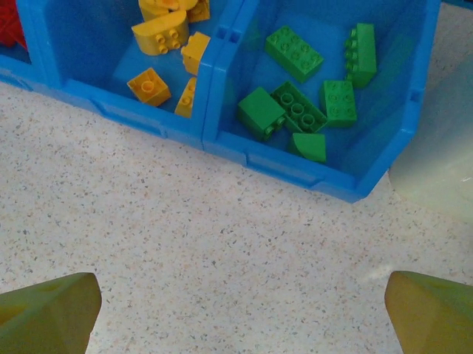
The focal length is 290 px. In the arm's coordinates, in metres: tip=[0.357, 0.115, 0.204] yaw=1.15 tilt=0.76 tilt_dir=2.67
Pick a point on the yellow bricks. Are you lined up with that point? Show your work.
Yellow bricks: pixel (159, 33)
Where the gripper would land if lowered vertically: (232, 276)
Error right in the image ≈ -0.079 m
Error up in the image ≈ 0.250 m
Image right, in the arm's axes = (cos(yaw), sin(yaw)) = (cos(1.15), sin(1.15)) = (0.408, 0.913)
Image up, in the arm's axes = (-sin(yaw), cos(yaw)) = (-0.913, 0.408)
Move = error right * image right + error up * image up = -0.079 * (0.408, 0.913) + 0.250 * (-0.913, 0.408) = (-0.260, 0.030) m
Goal = tip + move = (0.357, 0.115) + (-0.260, 0.030) = (0.097, 0.145) m
Distance to move = sqrt((-0.260)^2 + 0.030^2) = 0.262 m
Lined up (within 0.02 m)? 0.262 >= 0.02, so no
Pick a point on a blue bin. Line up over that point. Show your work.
Blue bin: pixel (148, 119)
Where the gripper would land if lowered vertically: (232, 276)
Error right in the image ≈ -0.075 m
Error up in the image ≈ 0.136 m
Image right, in the arm's axes = (cos(yaw), sin(yaw)) = (cos(1.15), sin(1.15)) = (0.408, 0.913)
Image up, in the arm's axes = (-sin(yaw), cos(yaw)) = (-0.913, 0.408)
Move = error right * image right + error up * image up = -0.075 * (0.408, 0.913) + 0.136 * (-0.913, 0.408) = (-0.155, -0.013) m
Goal = tip + move = (0.357, 0.115) + (-0.155, -0.013) = (0.202, 0.102) m
Distance to move = sqrt((-0.155)^2 + (-0.013)^2) = 0.156 m
Lined up before the move (within 0.02 m)? 0.156 >= 0.02, so no
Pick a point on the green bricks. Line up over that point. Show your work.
Green bricks: pixel (295, 103)
Where the gripper would land if lowered vertically: (232, 276)
Error right in the image ≈ 0.069 m
Error up in the image ≈ 0.178 m
Image right, in the arm's axes = (cos(yaw), sin(yaw)) = (cos(1.15), sin(1.15)) = (0.408, 0.913)
Image up, in the arm's axes = (-sin(yaw), cos(yaw)) = (-0.913, 0.408)
Move = error right * image right + error up * image up = 0.069 * (0.408, 0.913) + 0.178 * (-0.913, 0.408) = (-0.134, 0.136) m
Goal = tip + move = (0.357, 0.115) + (-0.134, 0.136) = (0.223, 0.251) m
Distance to move = sqrt((-0.134)^2 + 0.136^2) = 0.191 m
Lined up before the move (within 0.02 m)? 0.191 >= 0.02, so no
